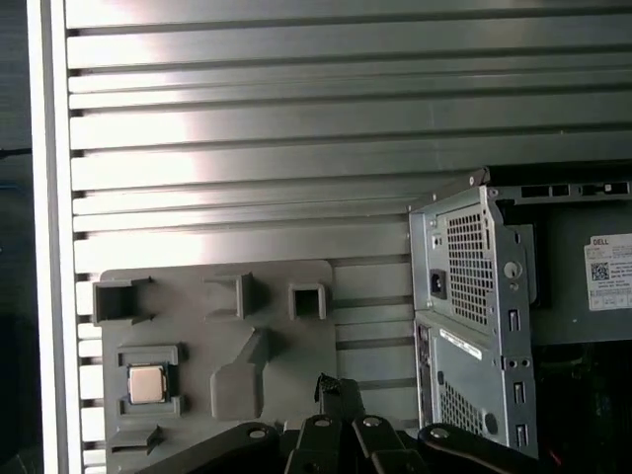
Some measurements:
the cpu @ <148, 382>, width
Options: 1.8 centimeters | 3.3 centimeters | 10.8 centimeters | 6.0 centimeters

3.3 centimeters

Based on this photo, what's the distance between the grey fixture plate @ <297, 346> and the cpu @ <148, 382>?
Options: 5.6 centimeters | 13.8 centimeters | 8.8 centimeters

13.8 centimeters

